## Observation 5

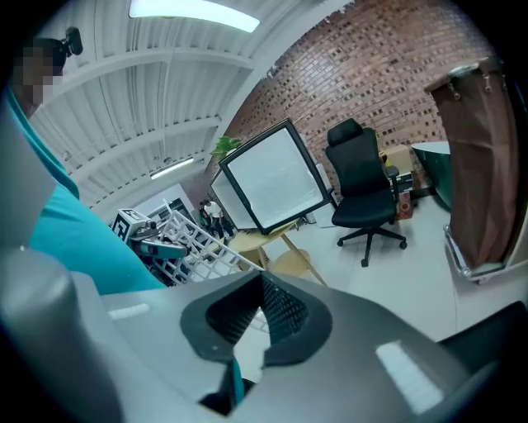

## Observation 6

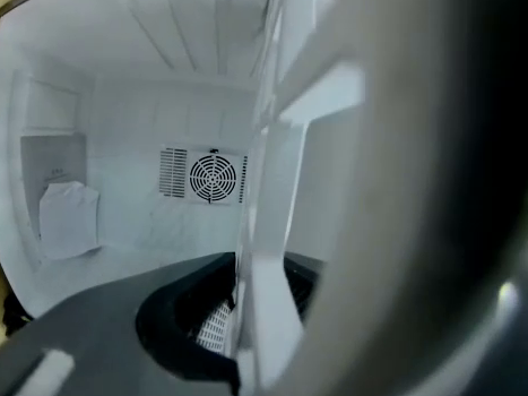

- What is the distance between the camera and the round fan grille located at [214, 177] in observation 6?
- Close to 258 millimeters.
